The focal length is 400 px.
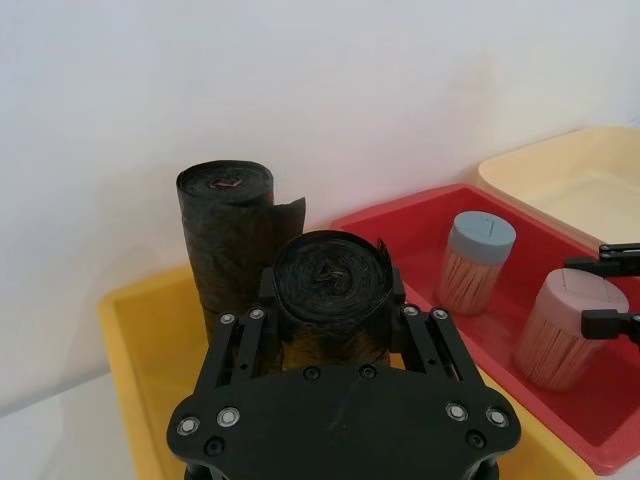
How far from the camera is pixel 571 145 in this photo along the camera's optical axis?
0.56 meters

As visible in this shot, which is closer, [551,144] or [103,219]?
[103,219]

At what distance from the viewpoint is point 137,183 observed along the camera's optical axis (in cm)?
24.9

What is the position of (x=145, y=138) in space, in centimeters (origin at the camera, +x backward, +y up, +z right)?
(-23.7, 6.2, -10.5)

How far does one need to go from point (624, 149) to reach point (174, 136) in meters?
0.65

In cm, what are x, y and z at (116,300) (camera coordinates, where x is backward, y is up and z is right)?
(-26.6, -4.0, -13.8)

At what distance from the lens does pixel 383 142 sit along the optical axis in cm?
35.4

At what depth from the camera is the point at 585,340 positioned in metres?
0.26

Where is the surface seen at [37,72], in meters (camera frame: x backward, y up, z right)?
(-0.193, 0.084, -0.139)

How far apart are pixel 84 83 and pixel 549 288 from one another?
0.32 metres

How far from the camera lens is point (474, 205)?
0.41m

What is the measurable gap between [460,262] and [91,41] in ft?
0.97

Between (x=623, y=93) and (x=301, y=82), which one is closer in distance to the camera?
(x=301, y=82)

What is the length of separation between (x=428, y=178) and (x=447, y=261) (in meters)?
0.12

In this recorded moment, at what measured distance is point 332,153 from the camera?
0.32 metres

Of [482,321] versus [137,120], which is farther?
[482,321]

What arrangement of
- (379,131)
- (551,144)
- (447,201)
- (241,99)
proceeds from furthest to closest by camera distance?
(551,144)
(447,201)
(379,131)
(241,99)

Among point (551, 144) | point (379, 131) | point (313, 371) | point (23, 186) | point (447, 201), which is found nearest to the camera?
point (313, 371)

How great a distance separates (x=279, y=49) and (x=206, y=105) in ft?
0.20

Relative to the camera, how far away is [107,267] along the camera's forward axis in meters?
0.27

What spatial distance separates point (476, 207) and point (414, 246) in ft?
0.25

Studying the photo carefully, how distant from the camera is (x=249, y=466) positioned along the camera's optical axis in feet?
0.33

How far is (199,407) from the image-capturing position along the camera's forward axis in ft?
0.38
